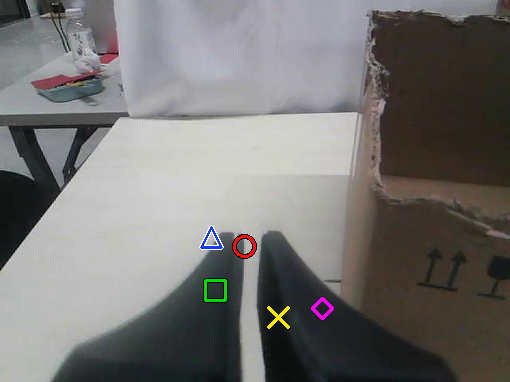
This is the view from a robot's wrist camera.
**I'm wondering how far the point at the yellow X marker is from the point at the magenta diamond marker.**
1 cm.

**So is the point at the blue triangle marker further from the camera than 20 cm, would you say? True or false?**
True.

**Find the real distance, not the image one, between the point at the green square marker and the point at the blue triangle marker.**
32 cm.

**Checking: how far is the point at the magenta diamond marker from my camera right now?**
7 cm.

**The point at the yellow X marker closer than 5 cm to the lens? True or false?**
False.

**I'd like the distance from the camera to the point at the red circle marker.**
10 cm.

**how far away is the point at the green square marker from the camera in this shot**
8 cm.

